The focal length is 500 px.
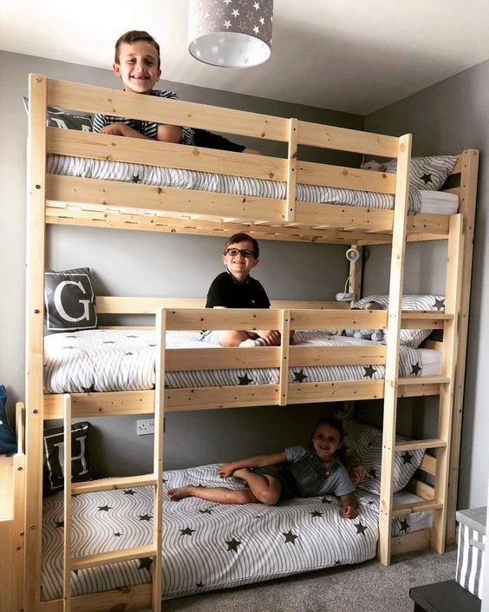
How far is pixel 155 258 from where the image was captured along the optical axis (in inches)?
121

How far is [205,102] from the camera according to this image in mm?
3152

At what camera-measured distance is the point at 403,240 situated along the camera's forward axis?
2.32 metres

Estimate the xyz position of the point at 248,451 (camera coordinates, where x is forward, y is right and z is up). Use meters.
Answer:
(3.33, 0.03, -0.96)

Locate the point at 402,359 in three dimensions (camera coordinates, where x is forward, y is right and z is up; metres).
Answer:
(2.47, 0.78, -0.26)

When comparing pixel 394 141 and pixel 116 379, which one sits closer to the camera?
pixel 116 379

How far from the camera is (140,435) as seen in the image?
3.08 metres

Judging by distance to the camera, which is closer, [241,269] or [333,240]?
[241,269]

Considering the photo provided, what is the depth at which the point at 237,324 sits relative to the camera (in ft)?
6.85

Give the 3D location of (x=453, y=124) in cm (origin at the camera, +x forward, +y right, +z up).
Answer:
(281, 116, 101)

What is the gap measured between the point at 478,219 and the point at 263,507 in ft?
6.05

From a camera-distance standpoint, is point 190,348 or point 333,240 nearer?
point 190,348

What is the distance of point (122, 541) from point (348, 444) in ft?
4.84

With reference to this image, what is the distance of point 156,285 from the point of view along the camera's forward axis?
309cm

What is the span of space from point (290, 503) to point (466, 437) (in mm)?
996

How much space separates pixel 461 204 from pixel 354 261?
0.93 meters

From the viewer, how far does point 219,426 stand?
3.25 meters

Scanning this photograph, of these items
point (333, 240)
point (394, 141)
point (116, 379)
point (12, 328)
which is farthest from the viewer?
point (333, 240)

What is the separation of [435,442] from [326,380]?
72 centimetres

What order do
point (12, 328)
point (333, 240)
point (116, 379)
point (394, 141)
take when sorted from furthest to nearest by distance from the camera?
1. point (333, 240)
2. point (12, 328)
3. point (394, 141)
4. point (116, 379)

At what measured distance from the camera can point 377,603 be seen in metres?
2.06

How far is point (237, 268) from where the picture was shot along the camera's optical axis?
2.54 m

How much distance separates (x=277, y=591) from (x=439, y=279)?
5.93ft
